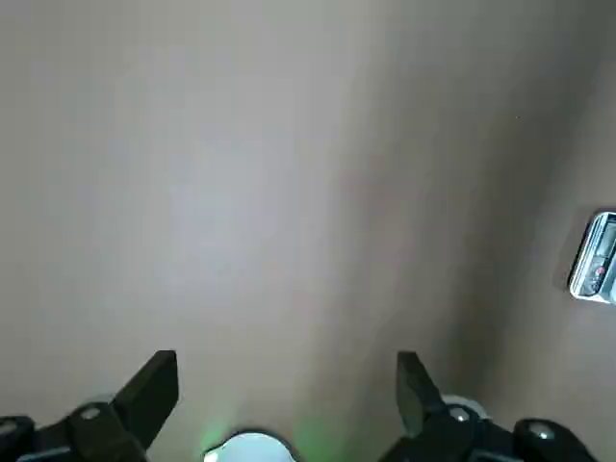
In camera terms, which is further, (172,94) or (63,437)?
(172,94)

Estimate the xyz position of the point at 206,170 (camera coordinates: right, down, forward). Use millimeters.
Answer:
(-160, -102, 579)

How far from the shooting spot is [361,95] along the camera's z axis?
55.4 centimetres

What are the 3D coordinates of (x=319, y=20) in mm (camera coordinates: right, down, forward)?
(13, -307, 528)

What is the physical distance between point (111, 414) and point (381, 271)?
0.554m

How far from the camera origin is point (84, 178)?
1.900 feet

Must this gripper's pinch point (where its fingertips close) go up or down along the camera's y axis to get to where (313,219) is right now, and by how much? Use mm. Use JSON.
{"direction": "up", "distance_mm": 77}

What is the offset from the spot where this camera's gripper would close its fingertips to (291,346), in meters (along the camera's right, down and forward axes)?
(-0.024, 0.142, 0.499)

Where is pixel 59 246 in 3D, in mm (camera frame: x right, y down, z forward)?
(-410, 17, 606)

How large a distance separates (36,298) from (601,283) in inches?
37.30

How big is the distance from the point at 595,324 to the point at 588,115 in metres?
0.361

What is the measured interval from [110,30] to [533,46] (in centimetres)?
61.2

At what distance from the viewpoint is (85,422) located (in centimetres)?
9.3

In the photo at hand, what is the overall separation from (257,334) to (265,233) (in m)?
0.182

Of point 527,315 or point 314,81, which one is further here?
point 527,315

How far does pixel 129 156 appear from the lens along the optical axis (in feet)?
1.876

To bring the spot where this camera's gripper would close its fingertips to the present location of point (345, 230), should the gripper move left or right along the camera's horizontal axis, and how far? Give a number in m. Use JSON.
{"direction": "right", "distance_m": 0.065}

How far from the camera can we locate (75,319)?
638 mm

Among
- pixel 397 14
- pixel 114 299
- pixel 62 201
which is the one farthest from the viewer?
pixel 114 299

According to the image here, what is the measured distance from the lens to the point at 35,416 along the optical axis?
2.247 ft

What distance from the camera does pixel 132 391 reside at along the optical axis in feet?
0.366

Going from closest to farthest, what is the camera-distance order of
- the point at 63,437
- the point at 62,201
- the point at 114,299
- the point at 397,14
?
1. the point at 63,437
2. the point at 397,14
3. the point at 62,201
4. the point at 114,299

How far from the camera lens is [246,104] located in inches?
21.87

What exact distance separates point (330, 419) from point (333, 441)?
0.166ft

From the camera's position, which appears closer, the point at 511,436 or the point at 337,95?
the point at 511,436

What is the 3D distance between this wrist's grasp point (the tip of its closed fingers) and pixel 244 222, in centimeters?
46.0

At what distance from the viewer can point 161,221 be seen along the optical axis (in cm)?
59.8
